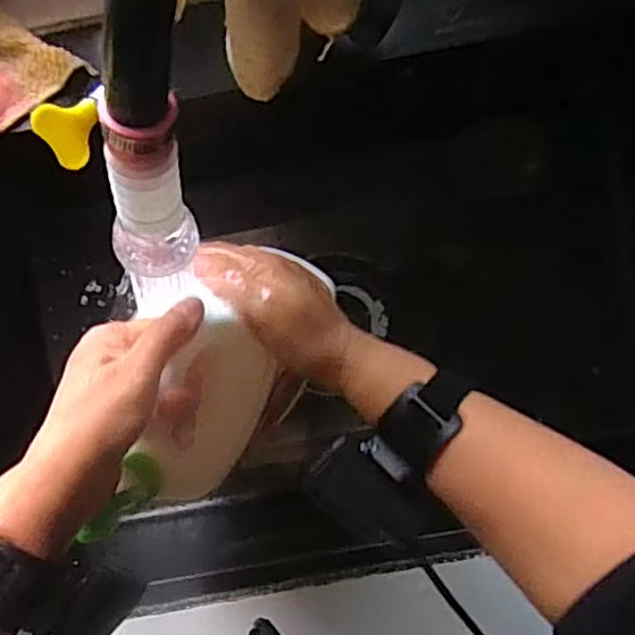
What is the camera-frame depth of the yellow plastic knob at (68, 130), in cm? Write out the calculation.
Edges: (78, 102), (78, 171)
Actual size across the view ≈ 2.6 cm
Size in pixels = 171 - 102 = 69 px
Focal length ≈ 710 px
Depth = focal length * actual size / size in pixels = 710 * 2.6 / 69 = 26.8 cm
